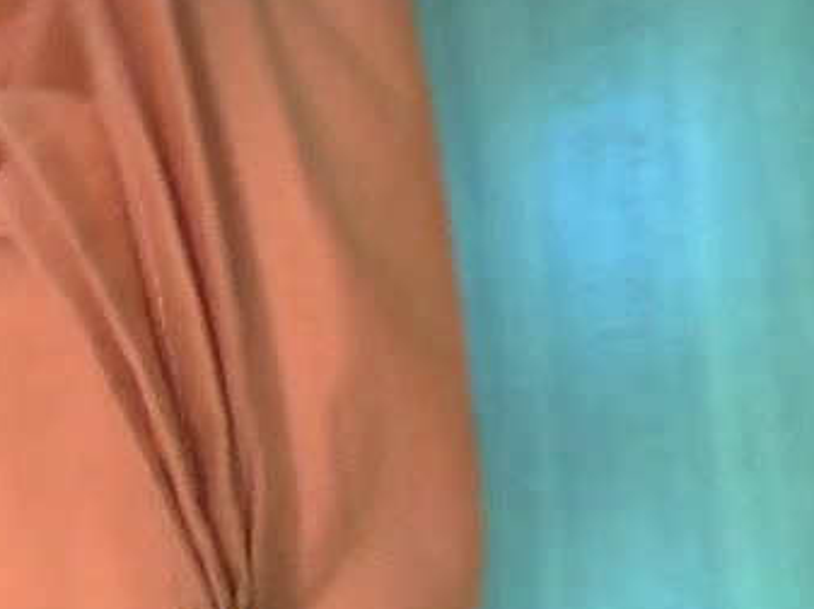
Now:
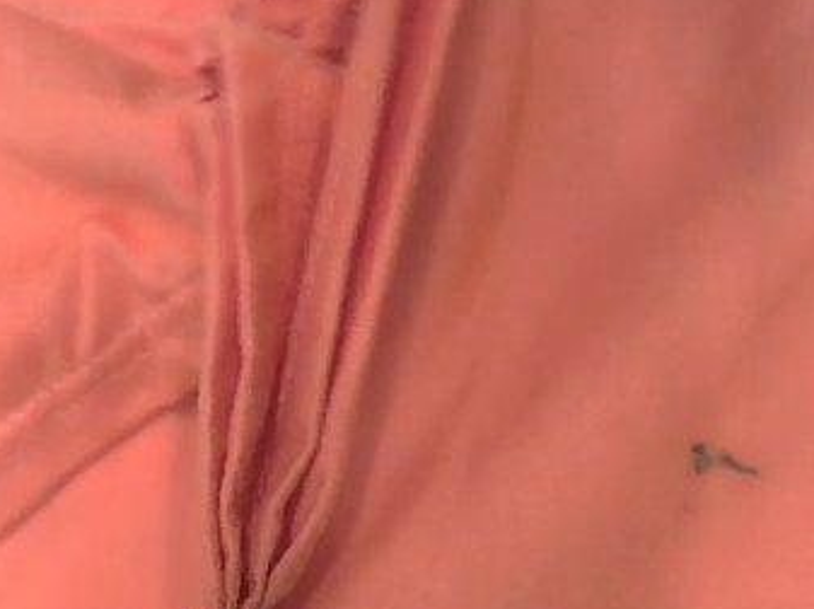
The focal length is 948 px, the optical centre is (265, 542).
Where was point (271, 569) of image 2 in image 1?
moved
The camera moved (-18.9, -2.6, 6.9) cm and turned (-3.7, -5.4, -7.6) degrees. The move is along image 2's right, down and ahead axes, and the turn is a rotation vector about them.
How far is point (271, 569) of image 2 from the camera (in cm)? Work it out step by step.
Match in image 1: it moved, so can't triangulate
Depth by eye ≈ 16.7 cm
